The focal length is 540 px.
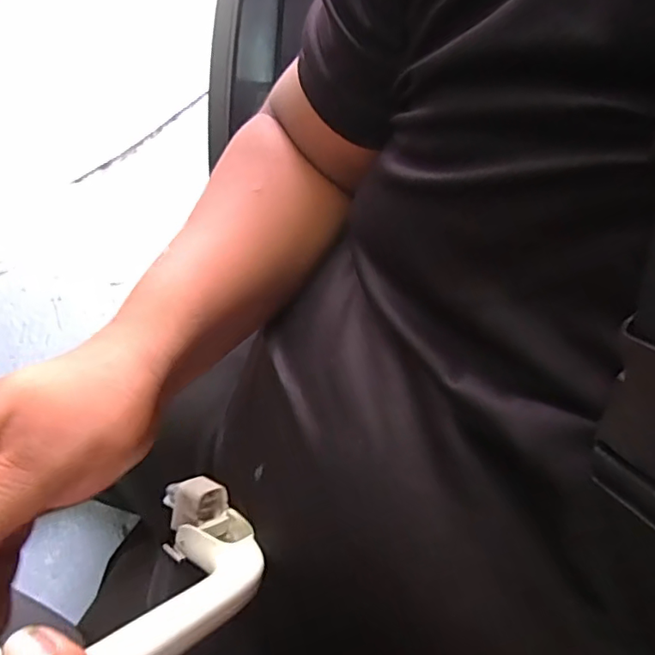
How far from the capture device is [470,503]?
0.243m

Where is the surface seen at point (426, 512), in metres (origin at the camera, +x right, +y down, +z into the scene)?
(0.042, 0.080, 0.254)

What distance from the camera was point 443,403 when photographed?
0.244 metres

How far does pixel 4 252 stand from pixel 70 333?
10.04 inches

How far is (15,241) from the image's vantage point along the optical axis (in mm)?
1240

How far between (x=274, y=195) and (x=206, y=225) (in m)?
0.048

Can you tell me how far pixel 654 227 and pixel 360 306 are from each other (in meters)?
0.152

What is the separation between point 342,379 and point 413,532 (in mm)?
76

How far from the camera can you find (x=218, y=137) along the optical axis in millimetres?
594

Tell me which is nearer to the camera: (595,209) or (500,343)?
(595,209)

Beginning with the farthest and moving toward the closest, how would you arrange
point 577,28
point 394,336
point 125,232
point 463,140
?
point 125,232
point 394,336
point 463,140
point 577,28

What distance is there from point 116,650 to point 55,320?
112.9 cm

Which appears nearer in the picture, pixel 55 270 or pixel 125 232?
pixel 55 270

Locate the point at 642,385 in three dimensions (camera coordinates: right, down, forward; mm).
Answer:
(95, 16, 178)

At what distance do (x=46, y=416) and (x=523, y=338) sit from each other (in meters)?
0.191

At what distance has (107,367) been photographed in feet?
0.773

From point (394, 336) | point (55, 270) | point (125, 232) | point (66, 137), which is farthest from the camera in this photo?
point (66, 137)

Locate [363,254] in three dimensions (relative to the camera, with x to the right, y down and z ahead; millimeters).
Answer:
(17, -39, 280)

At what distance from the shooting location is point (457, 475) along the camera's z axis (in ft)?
0.799

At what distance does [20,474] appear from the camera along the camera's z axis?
20.0cm

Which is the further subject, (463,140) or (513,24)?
(463,140)

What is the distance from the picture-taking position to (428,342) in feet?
0.825

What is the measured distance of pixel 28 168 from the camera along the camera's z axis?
54.09 inches
